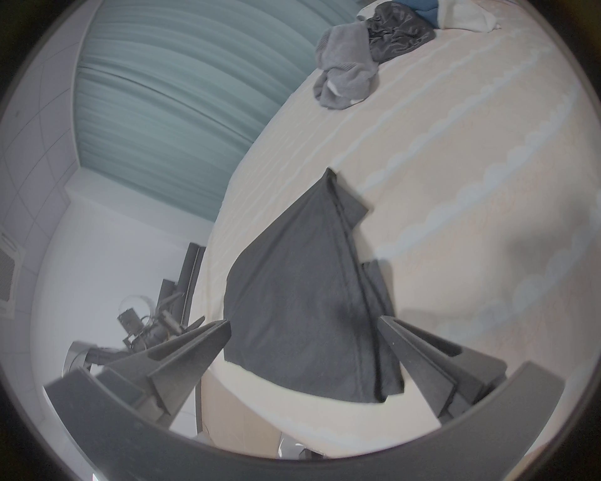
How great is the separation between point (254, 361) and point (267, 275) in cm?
12.6

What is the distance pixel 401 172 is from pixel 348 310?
135 millimetres

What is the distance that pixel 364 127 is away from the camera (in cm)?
19.1

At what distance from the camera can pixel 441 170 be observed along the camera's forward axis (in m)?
0.101

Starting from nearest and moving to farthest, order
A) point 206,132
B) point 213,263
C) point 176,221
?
point 213,263 < point 206,132 < point 176,221

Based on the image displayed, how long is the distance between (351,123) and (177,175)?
2.230 metres

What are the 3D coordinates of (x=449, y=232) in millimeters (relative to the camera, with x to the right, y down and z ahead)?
(105, -6, 89)

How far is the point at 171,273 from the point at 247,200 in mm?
2388

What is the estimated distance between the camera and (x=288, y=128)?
1.614ft

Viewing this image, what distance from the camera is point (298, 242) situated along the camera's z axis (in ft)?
0.646

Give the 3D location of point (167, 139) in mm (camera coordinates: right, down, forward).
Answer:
(-1387, -1060, 1226)

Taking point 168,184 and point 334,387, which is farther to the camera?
point 168,184

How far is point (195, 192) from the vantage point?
1904mm

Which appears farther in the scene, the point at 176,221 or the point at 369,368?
the point at 176,221

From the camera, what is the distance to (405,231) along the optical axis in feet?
0.382

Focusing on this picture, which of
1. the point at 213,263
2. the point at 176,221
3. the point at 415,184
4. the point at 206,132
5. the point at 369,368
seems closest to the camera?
the point at 369,368

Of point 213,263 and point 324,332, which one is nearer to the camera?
point 324,332

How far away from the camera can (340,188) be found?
175mm

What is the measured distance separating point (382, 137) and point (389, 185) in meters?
0.076

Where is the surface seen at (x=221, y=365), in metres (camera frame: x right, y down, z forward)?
(-0.180, 0.285, 0.293)

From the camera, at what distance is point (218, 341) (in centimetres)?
7.5

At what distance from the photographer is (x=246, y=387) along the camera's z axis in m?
0.200

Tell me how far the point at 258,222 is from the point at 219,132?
1.513m
